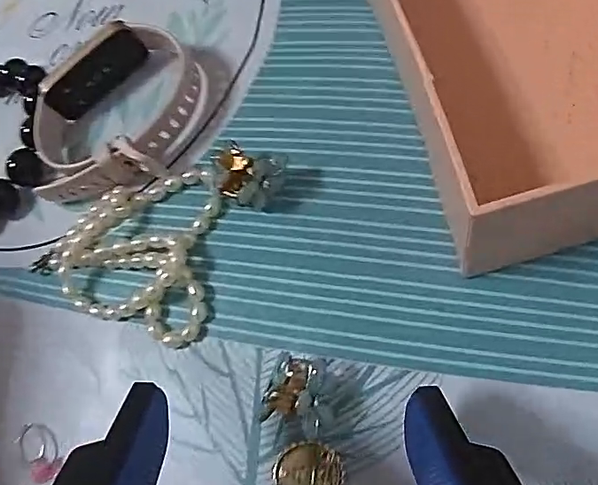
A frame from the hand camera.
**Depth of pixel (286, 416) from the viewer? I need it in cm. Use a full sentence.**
Seen from the camera, pixel (286, 416) lies at a depth of 14.7 cm.

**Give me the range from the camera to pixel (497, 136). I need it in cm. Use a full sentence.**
The camera's distance to pixel (497, 136) comes out to 15.5 cm.

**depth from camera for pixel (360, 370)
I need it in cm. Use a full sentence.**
The camera's distance to pixel (360, 370) comes out to 14.6 cm.

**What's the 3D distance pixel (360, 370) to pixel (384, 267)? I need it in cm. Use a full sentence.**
Pixel (384, 267) lies at a distance from pixel (360, 370) of about 3.0 cm.

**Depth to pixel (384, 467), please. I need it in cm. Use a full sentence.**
The distance between the lens and pixel (384, 467) is 13.6 cm.

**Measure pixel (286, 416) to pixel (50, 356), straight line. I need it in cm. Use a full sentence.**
The actual distance between pixel (286, 416) and pixel (50, 356) is close to 8.8 cm.

